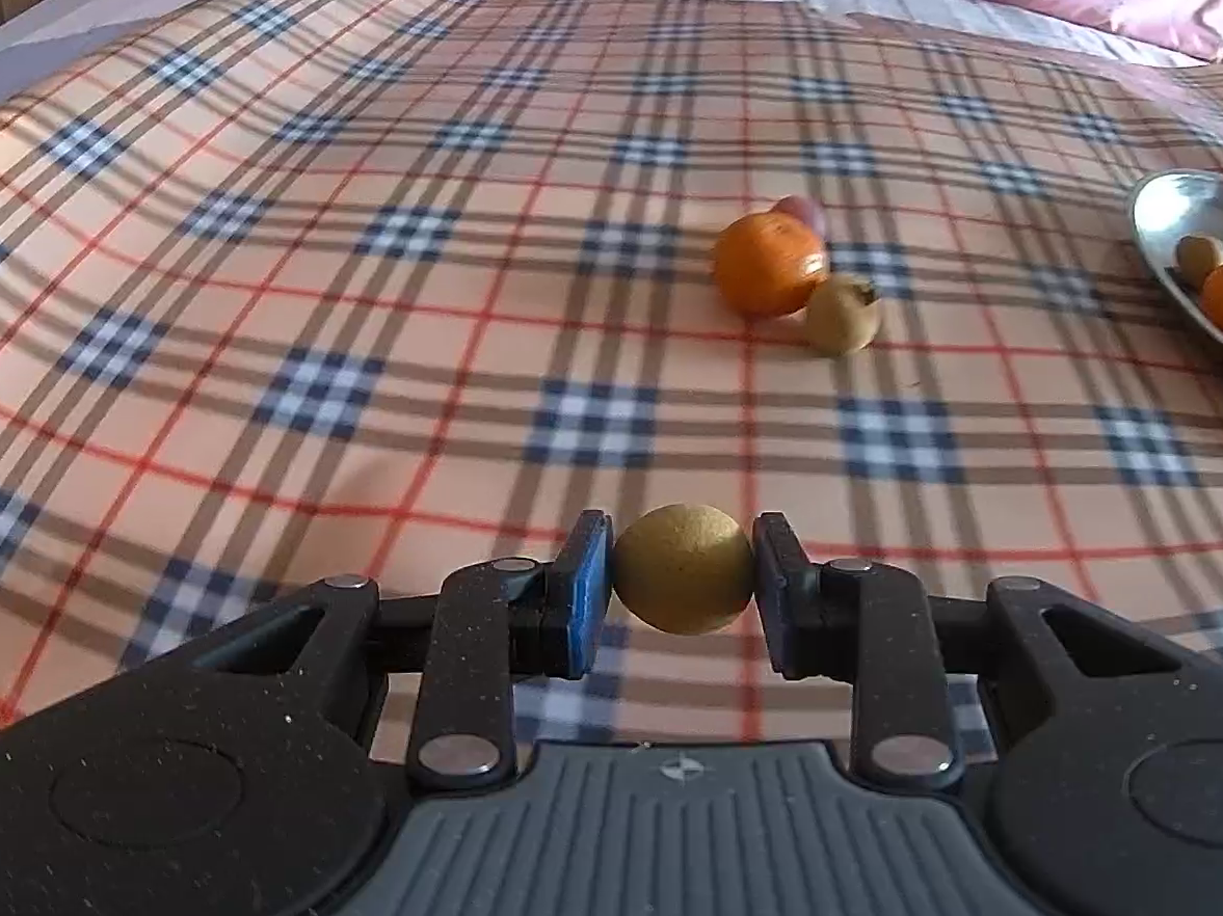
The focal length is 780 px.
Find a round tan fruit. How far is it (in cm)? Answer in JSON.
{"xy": [682, 568], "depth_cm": 13.2}
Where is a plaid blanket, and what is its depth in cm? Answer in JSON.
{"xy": [316, 267], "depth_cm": 30.0}
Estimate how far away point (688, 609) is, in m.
0.131
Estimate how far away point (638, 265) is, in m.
0.315
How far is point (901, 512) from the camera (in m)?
0.221
